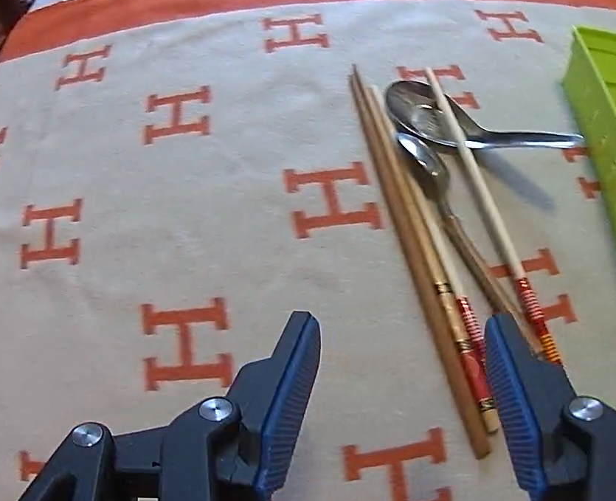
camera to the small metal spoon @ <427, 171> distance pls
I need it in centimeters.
23.8 centimeters
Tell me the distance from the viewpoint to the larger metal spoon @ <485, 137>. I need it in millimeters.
247 millimeters
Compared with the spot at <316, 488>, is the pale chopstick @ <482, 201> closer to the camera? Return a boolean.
false
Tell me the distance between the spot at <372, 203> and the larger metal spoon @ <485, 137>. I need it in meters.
0.079 meters
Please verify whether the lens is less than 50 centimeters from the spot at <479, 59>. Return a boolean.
true
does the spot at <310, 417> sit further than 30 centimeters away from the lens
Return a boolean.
false
